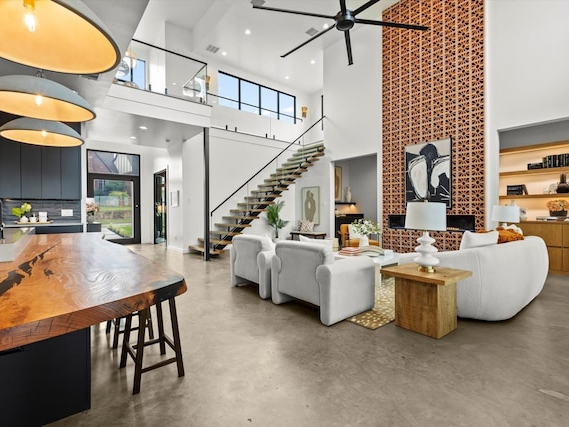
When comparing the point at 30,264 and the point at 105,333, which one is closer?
the point at 30,264

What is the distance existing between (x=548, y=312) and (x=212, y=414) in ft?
12.6

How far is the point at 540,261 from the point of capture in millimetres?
3876

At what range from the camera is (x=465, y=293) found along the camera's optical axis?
10.5ft

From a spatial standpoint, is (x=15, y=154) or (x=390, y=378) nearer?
(x=390, y=378)

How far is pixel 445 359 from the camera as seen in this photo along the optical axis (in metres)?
2.39

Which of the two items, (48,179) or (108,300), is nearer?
(108,300)

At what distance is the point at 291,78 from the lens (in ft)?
36.3

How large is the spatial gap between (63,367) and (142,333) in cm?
43

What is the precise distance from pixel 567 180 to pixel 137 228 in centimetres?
1098

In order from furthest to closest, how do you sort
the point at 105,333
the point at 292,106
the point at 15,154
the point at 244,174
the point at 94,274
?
the point at 292,106 > the point at 244,174 > the point at 15,154 > the point at 105,333 > the point at 94,274

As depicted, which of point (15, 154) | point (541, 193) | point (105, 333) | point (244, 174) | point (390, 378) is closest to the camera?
point (390, 378)

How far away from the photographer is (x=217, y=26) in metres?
7.98

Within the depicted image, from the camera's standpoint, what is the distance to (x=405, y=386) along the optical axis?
2.02m

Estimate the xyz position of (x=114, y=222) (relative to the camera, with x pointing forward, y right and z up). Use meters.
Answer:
(9.53, -5.56, -0.29)

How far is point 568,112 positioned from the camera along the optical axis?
5.11m

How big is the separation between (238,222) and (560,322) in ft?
21.7

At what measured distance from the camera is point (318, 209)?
9.25 metres

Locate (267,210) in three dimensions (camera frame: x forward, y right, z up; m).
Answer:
(8.99, -0.53, 0.09)

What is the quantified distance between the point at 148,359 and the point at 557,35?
303 inches

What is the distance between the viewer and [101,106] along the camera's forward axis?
5.53 meters

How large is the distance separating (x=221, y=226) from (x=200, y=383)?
636cm

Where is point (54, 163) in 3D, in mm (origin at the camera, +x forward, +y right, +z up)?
(5163, -4096, 890)
